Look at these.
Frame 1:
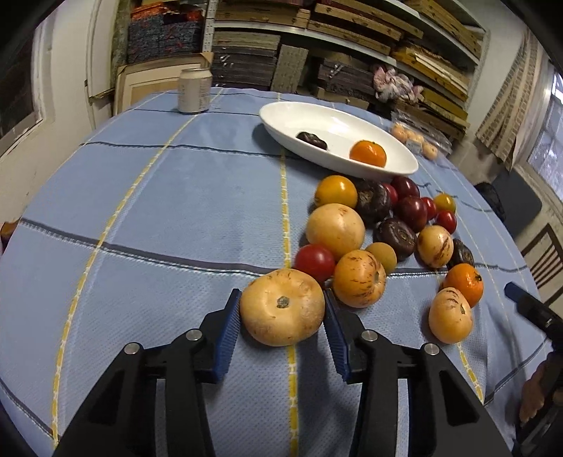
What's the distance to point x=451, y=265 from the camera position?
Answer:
Estimated at 7.4 inches.
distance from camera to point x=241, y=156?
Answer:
Roughly 9.7 inches from the viewpoint.
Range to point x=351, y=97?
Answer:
I'd say 44.0 inches.
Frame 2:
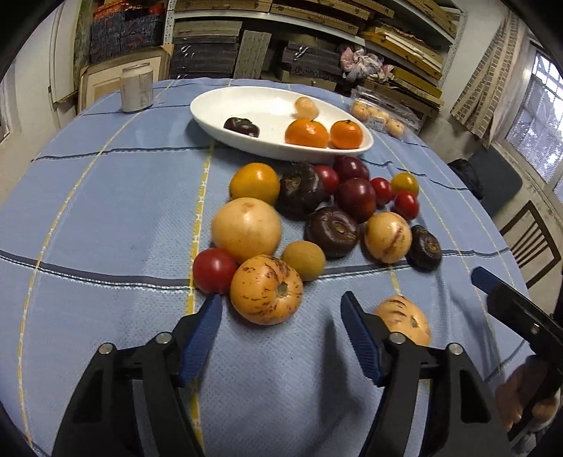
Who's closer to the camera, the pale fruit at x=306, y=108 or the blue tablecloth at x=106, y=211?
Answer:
the blue tablecloth
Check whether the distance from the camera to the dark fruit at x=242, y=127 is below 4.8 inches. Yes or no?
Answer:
No
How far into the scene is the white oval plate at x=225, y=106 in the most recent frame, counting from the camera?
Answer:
11.2 inches or so.
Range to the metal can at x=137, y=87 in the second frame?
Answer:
That's 9.4 inches.
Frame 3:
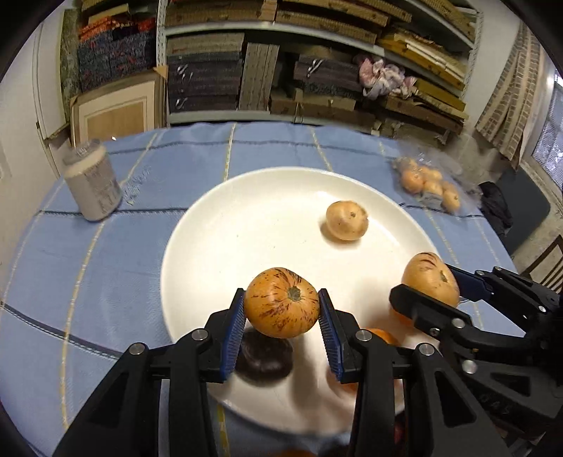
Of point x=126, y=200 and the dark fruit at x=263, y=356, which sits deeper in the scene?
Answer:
Point x=126, y=200 is further.
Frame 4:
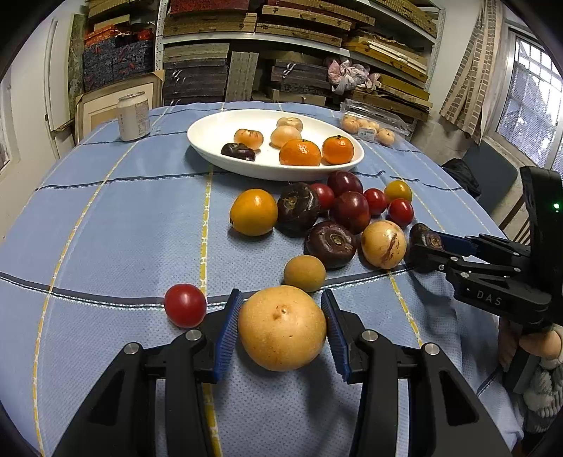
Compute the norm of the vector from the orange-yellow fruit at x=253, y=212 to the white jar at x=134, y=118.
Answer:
I'd say 13.1 inches.
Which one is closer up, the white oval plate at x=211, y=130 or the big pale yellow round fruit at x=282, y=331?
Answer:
Pretty sure it's the big pale yellow round fruit.
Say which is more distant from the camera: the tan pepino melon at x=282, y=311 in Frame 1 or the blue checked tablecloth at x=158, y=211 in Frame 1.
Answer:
The blue checked tablecloth, it's more distant.
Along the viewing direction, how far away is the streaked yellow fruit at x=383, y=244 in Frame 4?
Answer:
That's 6.5 inches.
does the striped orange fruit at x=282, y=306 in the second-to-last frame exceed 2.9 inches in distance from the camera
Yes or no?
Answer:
Yes
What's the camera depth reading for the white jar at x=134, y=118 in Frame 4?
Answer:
The depth is 10.8 inches.
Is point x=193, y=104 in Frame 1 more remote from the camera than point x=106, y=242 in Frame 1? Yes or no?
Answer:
Yes
